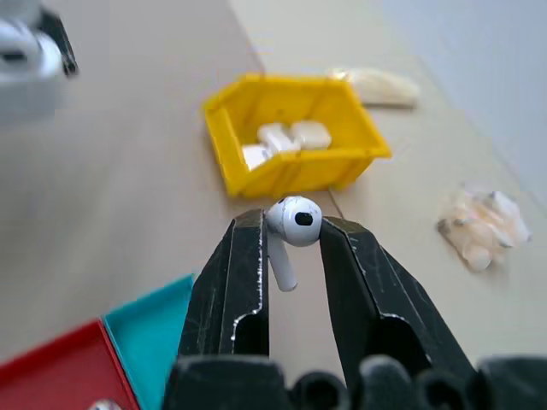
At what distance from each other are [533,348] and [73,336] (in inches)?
18.11

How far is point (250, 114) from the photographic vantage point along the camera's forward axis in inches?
15.32

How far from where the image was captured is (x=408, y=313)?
60 mm

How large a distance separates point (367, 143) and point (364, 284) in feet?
1.136

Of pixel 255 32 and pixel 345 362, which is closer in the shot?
pixel 345 362

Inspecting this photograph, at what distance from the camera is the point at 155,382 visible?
0.238m

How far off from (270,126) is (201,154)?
89 millimetres

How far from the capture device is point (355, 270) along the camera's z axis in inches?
2.67

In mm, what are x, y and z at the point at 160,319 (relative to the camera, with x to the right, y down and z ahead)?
(-85, 89, 262)

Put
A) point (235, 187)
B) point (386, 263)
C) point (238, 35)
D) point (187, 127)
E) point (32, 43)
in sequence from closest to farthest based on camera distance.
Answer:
point (386, 263)
point (32, 43)
point (235, 187)
point (187, 127)
point (238, 35)

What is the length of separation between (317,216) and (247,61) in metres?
0.451

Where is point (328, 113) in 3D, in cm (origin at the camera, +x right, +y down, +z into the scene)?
(7.6, -11.6, 42.8)

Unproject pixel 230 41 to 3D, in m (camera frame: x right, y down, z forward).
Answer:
(-0.058, -0.245, 0.506)

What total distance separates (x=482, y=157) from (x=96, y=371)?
0.620m

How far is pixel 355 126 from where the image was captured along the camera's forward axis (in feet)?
1.318

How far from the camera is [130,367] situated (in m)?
0.237

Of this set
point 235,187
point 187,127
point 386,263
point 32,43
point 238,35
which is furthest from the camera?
point 238,35

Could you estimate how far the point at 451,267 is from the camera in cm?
40.3

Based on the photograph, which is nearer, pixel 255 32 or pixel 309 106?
pixel 309 106

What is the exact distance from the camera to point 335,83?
1.312 feet

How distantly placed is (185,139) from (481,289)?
38.9cm

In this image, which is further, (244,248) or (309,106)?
(309,106)

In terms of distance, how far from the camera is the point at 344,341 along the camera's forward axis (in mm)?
74
